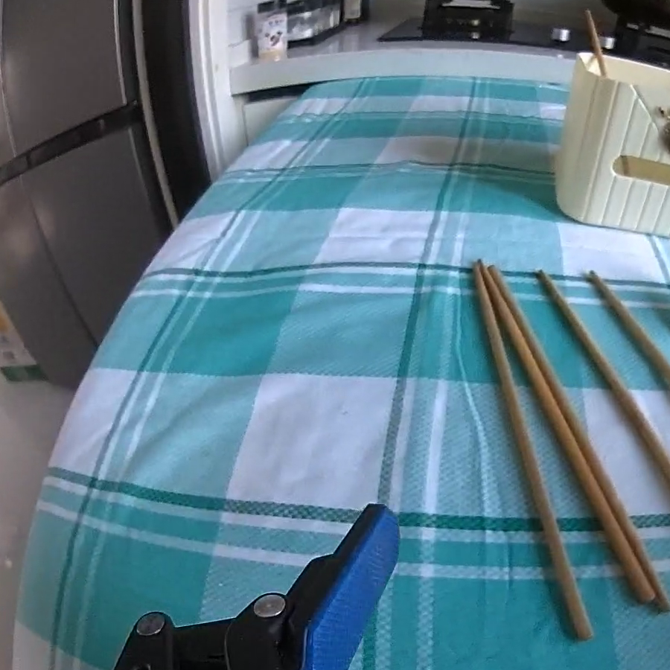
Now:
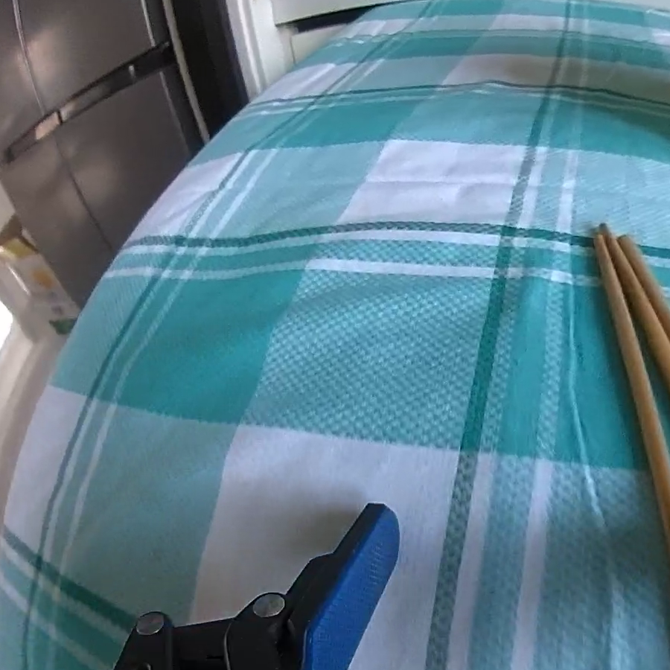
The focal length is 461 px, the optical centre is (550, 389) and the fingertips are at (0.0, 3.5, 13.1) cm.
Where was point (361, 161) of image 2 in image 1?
[325, 222]
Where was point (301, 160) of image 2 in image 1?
[281, 220]
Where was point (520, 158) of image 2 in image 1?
[430, 219]
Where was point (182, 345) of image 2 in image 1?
[215, 335]
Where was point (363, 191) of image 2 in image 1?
[329, 243]
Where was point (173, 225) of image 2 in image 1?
[189, 261]
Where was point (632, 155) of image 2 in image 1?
[504, 213]
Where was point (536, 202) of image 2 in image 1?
[439, 248]
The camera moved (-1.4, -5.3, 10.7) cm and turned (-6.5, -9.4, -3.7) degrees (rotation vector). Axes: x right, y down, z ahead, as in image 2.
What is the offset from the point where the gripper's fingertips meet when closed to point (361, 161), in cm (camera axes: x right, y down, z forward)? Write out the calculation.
In image 1: (325, 222)
Lens distortion: too large to triangulate
Estimated depth ≈ 20.4 cm
Right of the camera ≈ -9.8 cm
Down from the camera ≈ -11.8 cm
Offset = (right, down, depth) − fingertips = (-9.8, -11.8, 20.4) − (0.0, 3.5, 13.1) = (-9.8, -15.3, 7.3) cm
Between the fingers? no
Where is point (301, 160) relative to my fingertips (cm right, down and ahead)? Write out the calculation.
In image 1: (281, 220)
Lens distortion: too large to triangulate
Estimated depth ≈ 20.6 cm
Right of the camera ≈ -13.8 cm
Down from the camera ≈ -12.7 cm
Offset = (right, down, depth) − fingertips = (-13.8, -12.7, 20.6) − (0.0, 3.5, 13.1) = (-13.8, -16.2, 7.5) cm
Between the fingers? no
